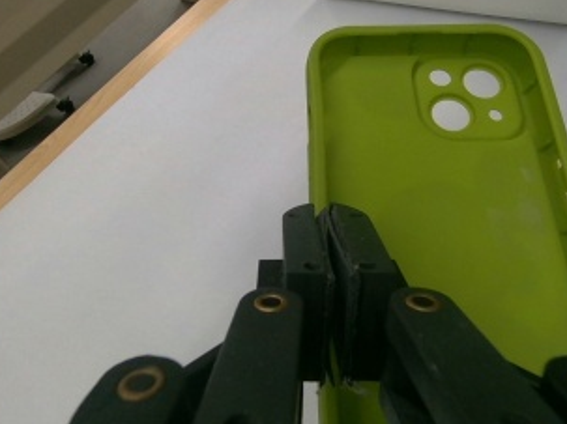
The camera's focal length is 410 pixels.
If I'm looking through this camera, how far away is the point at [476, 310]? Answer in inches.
Roughly 3.7 inches from the viewpoint.
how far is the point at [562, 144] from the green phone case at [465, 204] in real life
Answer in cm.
Best guess: 2.8 centimetres.
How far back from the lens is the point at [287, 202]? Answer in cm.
That's 25.9 centimetres.
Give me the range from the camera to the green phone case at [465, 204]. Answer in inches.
It's roughly 4.1 inches from the lens.
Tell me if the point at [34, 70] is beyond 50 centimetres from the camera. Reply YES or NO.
YES.
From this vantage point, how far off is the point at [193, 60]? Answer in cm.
It's about 40.0 centimetres away.
